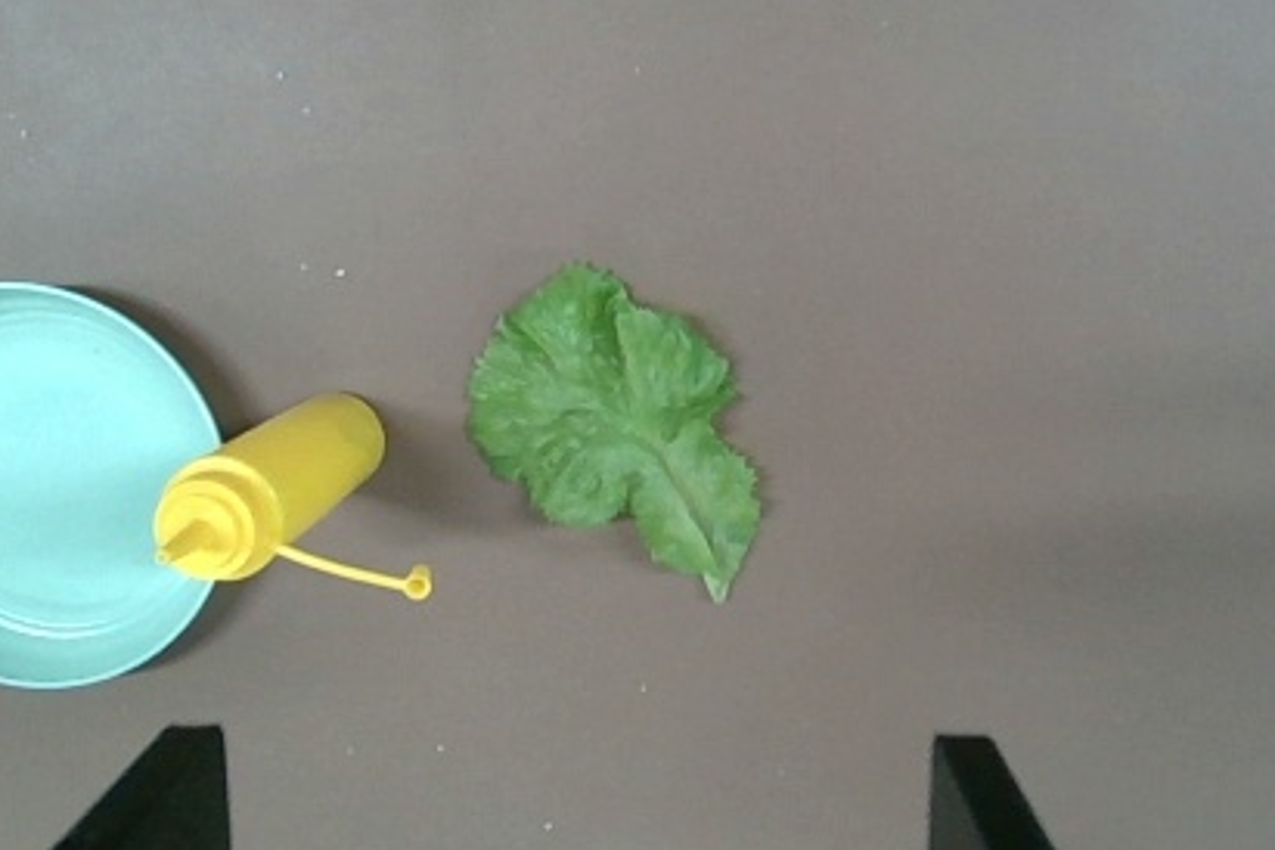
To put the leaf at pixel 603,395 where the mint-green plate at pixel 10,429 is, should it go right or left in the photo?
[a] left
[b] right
[a] left
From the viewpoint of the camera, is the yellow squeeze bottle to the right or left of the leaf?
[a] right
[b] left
[b] left
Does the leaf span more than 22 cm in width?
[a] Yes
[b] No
[b] No
